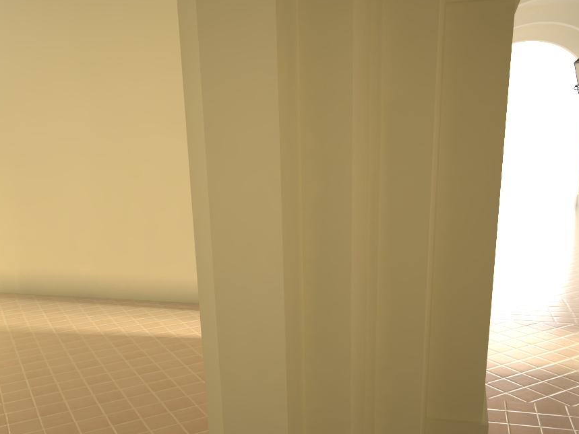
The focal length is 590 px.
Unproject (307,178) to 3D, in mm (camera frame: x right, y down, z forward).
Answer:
(90, -184, 3001)

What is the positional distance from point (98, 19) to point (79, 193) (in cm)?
281

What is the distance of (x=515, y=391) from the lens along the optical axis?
6228 mm

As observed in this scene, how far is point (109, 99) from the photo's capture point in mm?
10220

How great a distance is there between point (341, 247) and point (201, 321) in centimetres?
91

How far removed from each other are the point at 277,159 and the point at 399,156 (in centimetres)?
119

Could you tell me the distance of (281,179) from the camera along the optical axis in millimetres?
2684

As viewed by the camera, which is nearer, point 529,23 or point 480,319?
point 480,319

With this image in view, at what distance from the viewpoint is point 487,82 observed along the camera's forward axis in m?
4.37

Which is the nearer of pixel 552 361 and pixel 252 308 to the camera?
pixel 252 308

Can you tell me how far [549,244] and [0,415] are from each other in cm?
1344

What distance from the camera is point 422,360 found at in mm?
3721

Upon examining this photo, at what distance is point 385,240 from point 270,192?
124 centimetres

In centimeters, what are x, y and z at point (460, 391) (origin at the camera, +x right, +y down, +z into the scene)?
(140, 142, 467)

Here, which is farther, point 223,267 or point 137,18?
point 137,18

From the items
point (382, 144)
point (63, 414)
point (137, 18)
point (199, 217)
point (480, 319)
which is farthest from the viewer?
point (137, 18)

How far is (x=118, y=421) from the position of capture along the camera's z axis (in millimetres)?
5736

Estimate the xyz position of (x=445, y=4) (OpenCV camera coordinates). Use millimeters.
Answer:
(1024, -1373, 4179)

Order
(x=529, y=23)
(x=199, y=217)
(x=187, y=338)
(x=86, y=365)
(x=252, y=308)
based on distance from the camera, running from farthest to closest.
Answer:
1. (x=529, y=23)
2. (x=187, y=338)
3. (x=86, y=365)
4. (x=199, y=217)
5. (x=252, y=308)

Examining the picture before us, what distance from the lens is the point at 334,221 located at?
299 centimetres

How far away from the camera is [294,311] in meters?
2.91

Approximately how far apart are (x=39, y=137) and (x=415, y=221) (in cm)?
881

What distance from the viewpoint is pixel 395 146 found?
11.9 feet
